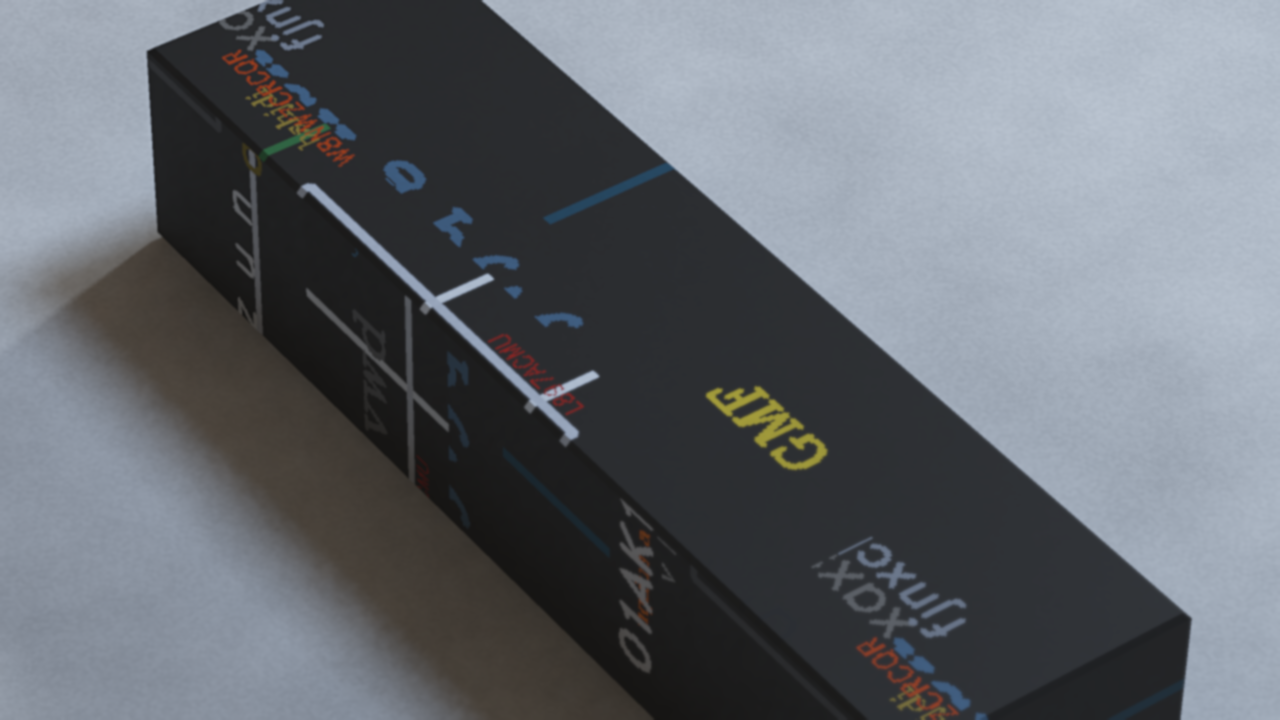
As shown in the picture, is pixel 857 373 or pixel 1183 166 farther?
pixel 1183 166

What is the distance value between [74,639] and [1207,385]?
16.2cm

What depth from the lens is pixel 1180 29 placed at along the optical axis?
0.803 meters

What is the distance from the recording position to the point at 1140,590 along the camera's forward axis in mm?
660

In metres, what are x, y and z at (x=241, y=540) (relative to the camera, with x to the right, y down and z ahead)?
(-0.054, 0.024, 0.715)

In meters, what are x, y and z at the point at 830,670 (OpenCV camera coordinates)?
(0.023, 0.038, 0.649)

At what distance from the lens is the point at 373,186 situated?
0.718 m

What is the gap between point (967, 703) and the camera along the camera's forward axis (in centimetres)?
64.5

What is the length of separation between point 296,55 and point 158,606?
0.276 ft

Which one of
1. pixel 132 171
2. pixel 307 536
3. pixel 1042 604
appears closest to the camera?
pixel 1042 604

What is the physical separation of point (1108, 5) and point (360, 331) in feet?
0.490

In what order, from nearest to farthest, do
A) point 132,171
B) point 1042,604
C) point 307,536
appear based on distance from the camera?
point 1042,604
point 307,536
point 132,171

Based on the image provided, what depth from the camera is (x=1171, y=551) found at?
71.6 cm

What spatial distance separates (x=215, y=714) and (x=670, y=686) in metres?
0.060

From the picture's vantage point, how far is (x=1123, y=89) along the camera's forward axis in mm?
792

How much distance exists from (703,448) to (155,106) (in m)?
0.112

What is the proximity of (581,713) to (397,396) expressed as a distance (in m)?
0.054

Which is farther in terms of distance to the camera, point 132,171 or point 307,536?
point 132,171

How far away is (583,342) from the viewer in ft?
2.278

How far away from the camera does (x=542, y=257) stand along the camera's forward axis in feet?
2.321

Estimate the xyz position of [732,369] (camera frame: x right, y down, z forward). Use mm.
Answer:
(12, 1, 691)

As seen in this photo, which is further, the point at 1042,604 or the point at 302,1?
the point at 302,1

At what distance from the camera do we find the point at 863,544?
26.21 inches
